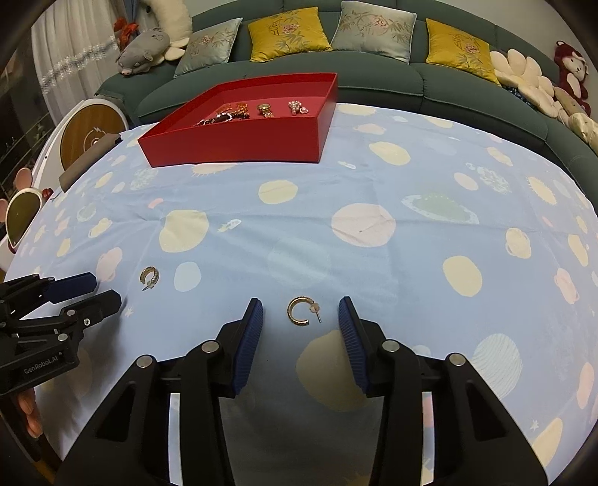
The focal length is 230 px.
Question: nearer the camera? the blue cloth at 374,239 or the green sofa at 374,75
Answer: blue cloth

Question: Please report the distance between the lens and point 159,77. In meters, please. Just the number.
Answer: 0.95

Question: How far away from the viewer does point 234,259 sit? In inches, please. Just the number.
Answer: 6

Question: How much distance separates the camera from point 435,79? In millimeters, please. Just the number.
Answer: 598

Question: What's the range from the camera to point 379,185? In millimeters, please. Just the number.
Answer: 193

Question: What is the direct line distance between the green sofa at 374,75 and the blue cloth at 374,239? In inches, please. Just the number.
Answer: 32

